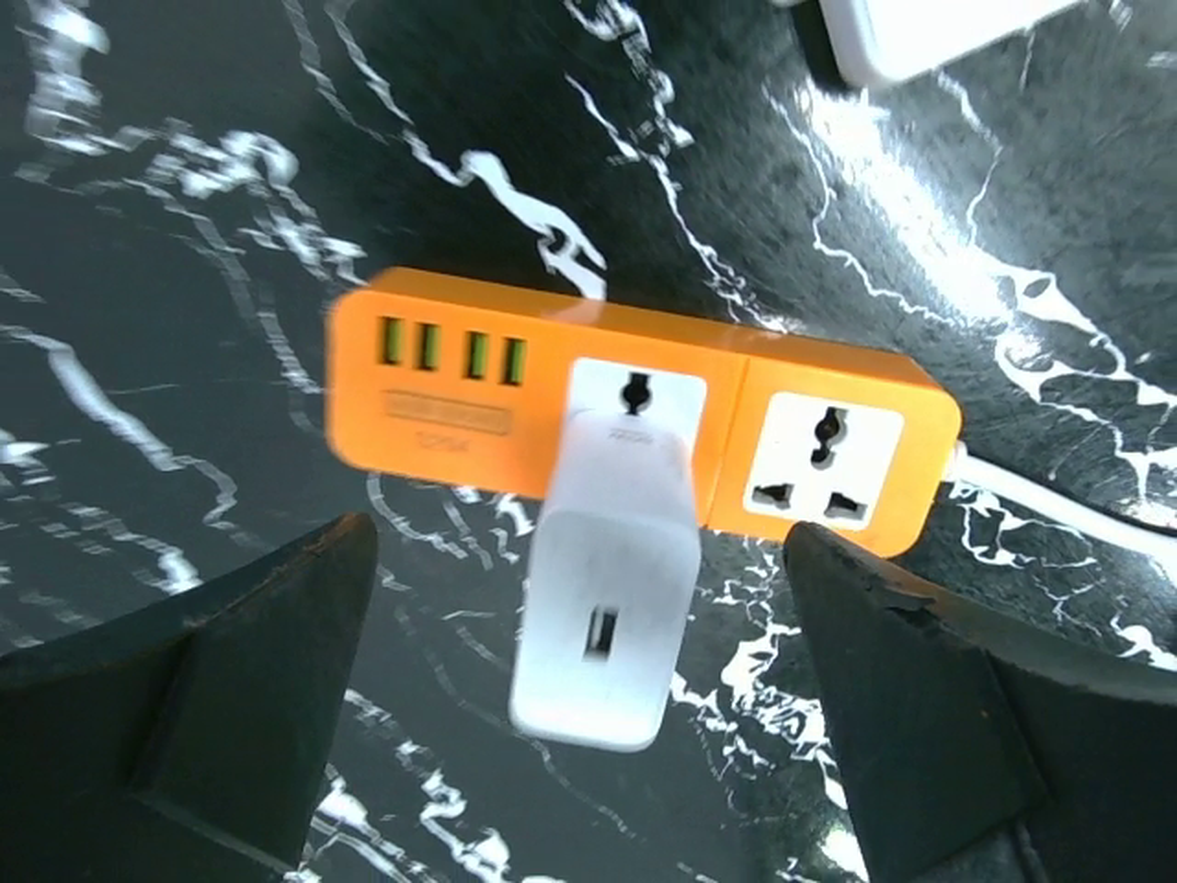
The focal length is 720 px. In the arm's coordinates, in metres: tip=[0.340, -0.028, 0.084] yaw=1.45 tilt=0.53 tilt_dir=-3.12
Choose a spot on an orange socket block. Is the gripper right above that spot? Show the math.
Orange socket block: at (447, 366)
Going straight down, the gripper lands at: (582, 541)
Error right in the picture ≈ -0.037 m
Error up in the picture ≈ 0.027 m
Picture right, in the arm's axes = (cos(yaw), sin(yaw)) = (cos(1.45), sin(1.45)) = (0.121, 0.993)
Picture up, in the arm's axes = (-sin(yaw), cos(yaw)) = (-0.993, 0.121)
Move = error right × picture right + error up × picture up = -0.037 × (0.121, 0.993) + 0.027 × (-0.993, 0.121) = (-0.031, -0.033) m
New position = tip + move = (0.340, -0.028) + (-0.031, -0.033) = (0.309, -0.061) m
Distance to move = √((-0.031)² + (-0.033)²) = 0.045 m
Lined up (within 0.02 m)? 0.045 ≥ 0.02, so no
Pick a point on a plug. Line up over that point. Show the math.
Plug: at (615, 543)
Going straight down, the gripper lands at: (582, 541)
Error right in the picture ≈ 0.007 m
Error up in the picture ≈ 0.007 m
Picture right, in the arm's axes = (cos(yaw), sin(yaw)) = (cos(1.45), sin(1.45)) = (0.121, 0.993)
Picture up, in the arm's axes = (-sin(yaw), cos(yaw)) = (-0.993, 0.121)
Move = error right × picture right + error up × picture up = 0.007 × (0.121, 0.993) + 0.007 × (-0.993, 0.121) = (-0.006, 0.008) m
New position = tip + move = (0.340, -0.028) + (-0.006, 0.008) = (0.334, -0.020) m
Distance to move = √((-0.006)² + 0.008²) = 0.010 m
Lined up before the move (within 0.02 m)? 0.010 < 0.02, so yes
